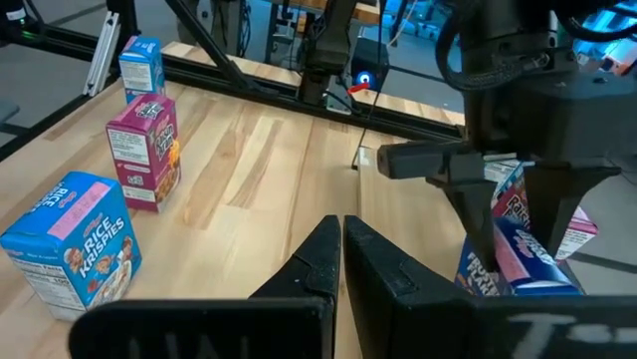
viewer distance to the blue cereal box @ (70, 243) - 0.226 meters.
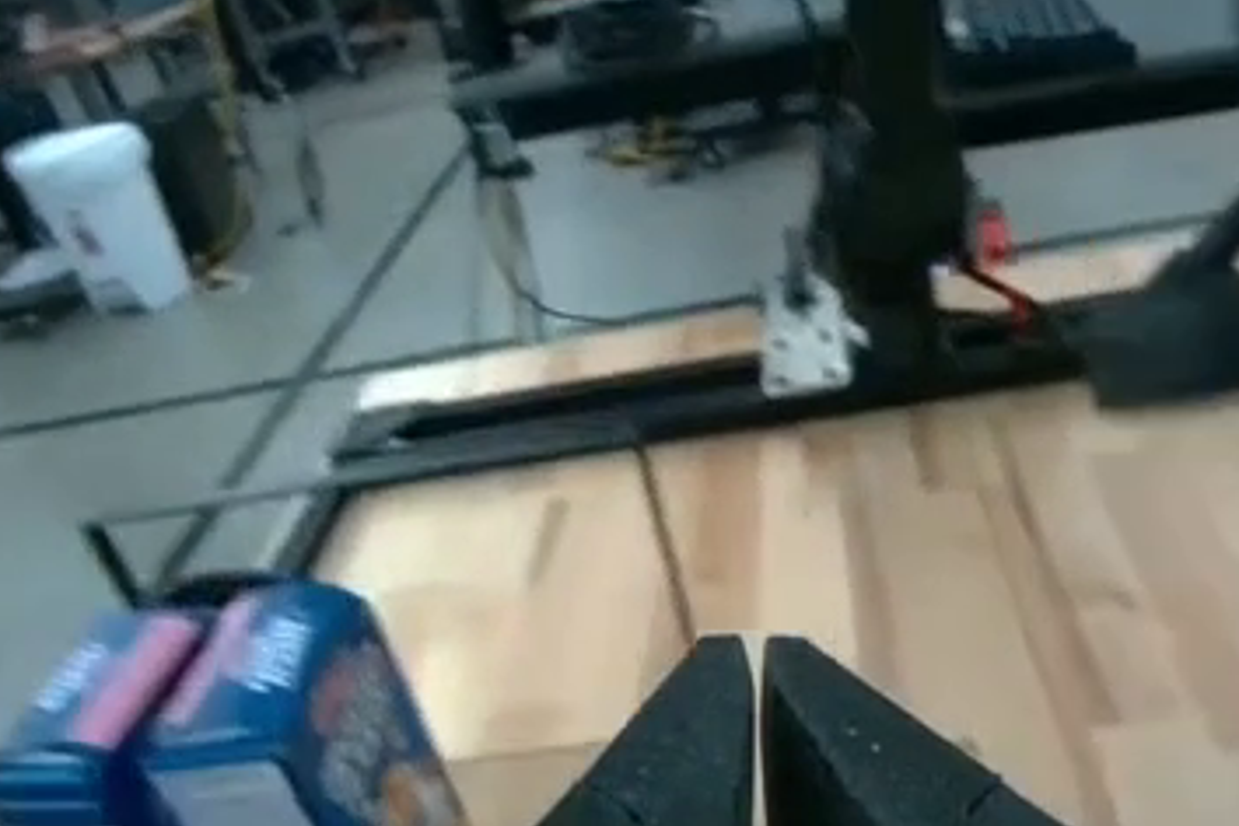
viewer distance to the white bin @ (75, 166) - 3.858 meters.
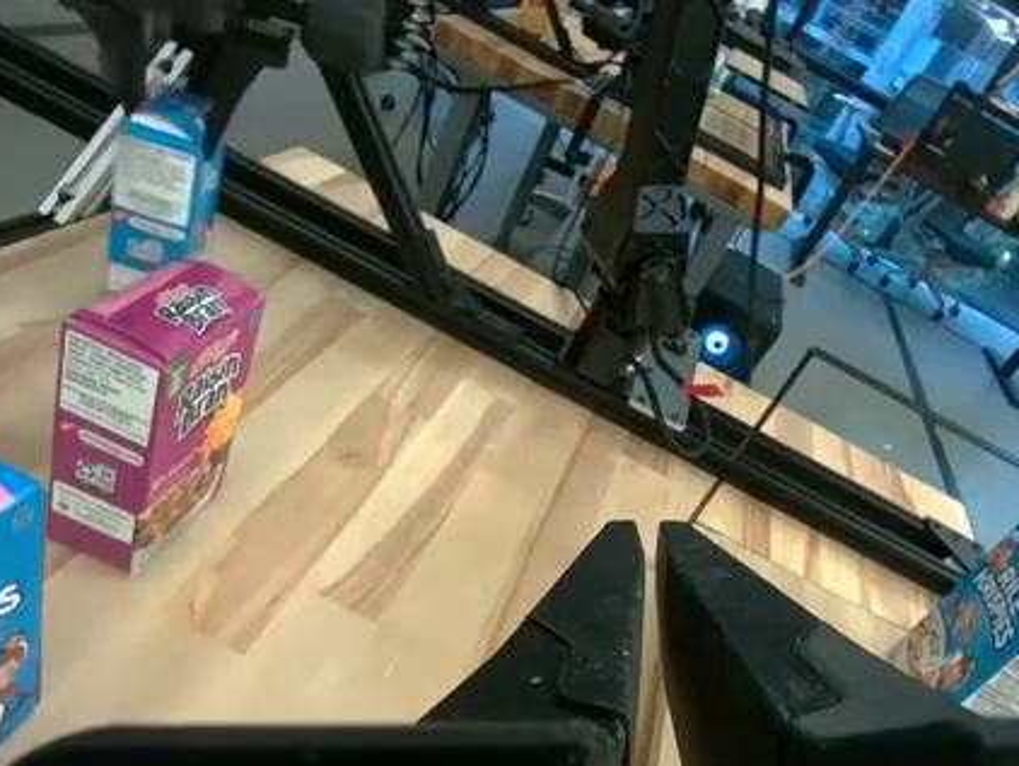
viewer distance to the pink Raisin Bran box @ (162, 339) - 0.296 meters.
